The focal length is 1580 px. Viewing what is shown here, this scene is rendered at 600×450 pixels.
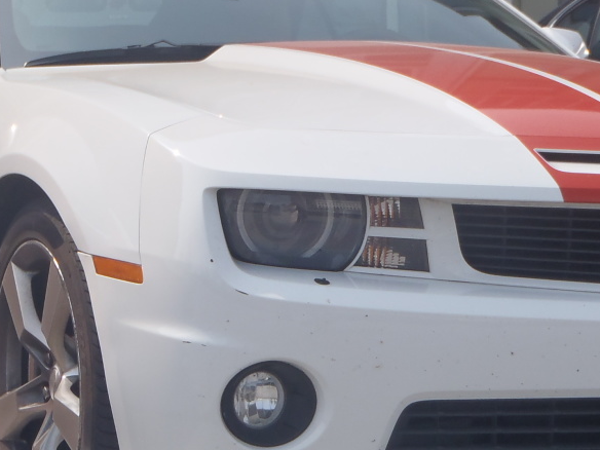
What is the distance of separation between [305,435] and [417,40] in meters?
1.69

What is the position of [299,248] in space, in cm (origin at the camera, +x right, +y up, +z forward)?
(0, -4, 284)

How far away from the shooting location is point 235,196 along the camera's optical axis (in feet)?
9.27

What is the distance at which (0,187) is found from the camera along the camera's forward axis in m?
3.49

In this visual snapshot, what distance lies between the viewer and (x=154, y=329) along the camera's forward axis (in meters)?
2.85

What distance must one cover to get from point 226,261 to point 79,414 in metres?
0.52

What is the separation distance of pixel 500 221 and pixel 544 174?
0.38 feet

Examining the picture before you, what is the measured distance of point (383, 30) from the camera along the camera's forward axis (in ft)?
14.0

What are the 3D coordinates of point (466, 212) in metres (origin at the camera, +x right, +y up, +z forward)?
(0.30, 0.02, 2.87)

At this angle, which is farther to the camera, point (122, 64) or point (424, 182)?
point (122, 64)

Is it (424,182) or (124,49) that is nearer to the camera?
(424,182)

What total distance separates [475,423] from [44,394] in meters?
0.96

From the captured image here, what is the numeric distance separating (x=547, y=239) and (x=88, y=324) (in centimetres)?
88

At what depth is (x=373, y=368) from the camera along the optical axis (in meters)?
2.79

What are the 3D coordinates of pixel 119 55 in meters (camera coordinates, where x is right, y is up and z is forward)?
(-0.44, 0.41, 3.91)

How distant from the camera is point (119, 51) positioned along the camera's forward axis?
393cm

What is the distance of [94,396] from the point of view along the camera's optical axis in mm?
3013

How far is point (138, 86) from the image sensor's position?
3.39 meters

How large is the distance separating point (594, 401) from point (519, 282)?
0.27m

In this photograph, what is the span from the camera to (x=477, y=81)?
3.39 m
